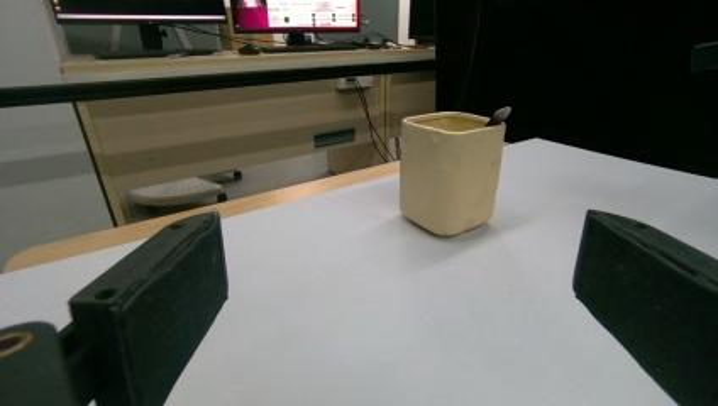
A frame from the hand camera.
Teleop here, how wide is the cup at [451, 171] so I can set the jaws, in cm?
My estimate is 9.8 centimetres.
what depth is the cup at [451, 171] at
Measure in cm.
33.5 centimetres from the camera.
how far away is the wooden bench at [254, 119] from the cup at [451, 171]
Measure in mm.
That's roughly 1258 millimetres.
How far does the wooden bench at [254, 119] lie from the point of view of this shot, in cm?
Depth: 145.0 centimetres.
